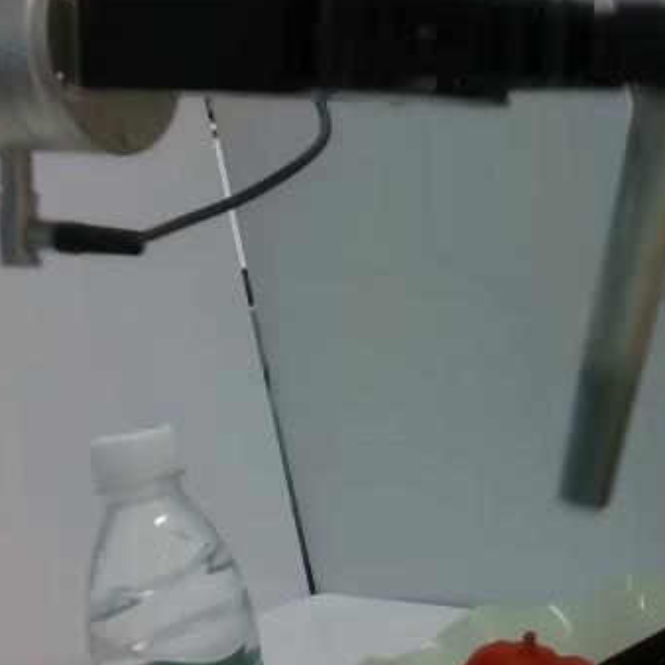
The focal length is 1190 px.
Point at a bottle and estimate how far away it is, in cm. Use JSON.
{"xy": [174, 638], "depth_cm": 43.0}
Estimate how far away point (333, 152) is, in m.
0.815
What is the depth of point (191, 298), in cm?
89.6
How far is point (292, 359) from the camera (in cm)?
89.9
